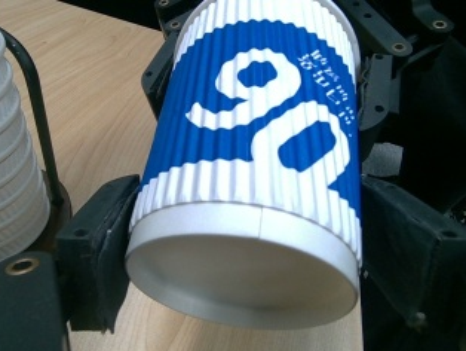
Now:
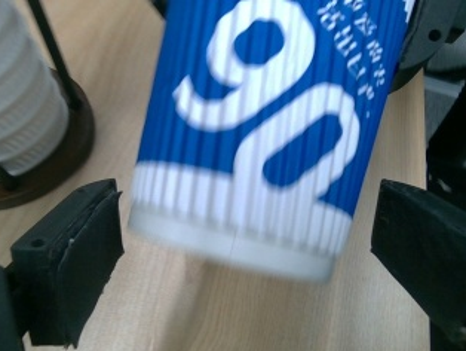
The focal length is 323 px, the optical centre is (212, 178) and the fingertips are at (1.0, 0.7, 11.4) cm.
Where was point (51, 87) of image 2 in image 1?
[40, 187]
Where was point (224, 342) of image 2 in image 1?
out of view
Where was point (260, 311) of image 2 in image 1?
out of view
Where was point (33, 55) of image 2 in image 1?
[27, 148]
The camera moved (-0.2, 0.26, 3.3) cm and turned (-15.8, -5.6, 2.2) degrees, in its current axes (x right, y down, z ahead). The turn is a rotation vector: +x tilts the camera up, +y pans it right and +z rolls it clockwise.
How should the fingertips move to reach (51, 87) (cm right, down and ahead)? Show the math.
In image 1: (40, 187)
Lens distortion: small
Corrected for the turn = (40, 187) rotated by (15.8, 5.6, -2.2) degrees = (73, 104)
Shift in x = 73 - 51 = 22 px
Pixels from centre = 73 - 212 = -139 px
Depth = (focal length * move right - pixels from centre * move ahead) / shift = (323 * (-0.2) - (-139) * 3.3) / 22 = (-64.6 - (-458.7)) / 22 = 394.1 / 22 = 17.9 cm
Right of the camera = (x - centre x) * depth / focal length = (51 - 212) * 17.9 / 323 = -8.9 cm
Down from the camera = (y - centre y) * depth / focal length = (87 - 178) * 17.9 / 323 = -5.0 cm
Offset = (right, down, depth) - fingertips = (-8.9, -5.0, 17.9) - (1.0, 0.7, 11.4) = (-9.9, -5.7, 6.5) cm
Between the fingers? no
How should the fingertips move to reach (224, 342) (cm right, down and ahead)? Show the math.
In image 1: out of view, so can't triangulate
Estimated depth: about 15.9 cm
Right of the camera = (x - centre x) * depth / focal length = (224 - 212) * 15.9 / 323 = 0.6 cm
Down from the camera = (y - centre y) * depth / focal length = (342 - 178) * 15.9 / 323 = 8.1 cm
Offset = (right, down, depth) - fingertips = (0.6, 8.1, 15.9) - (1.0, 0.7, 11.4) = (-0.4, 7.4, 4.5) cm
Between the fingers? no
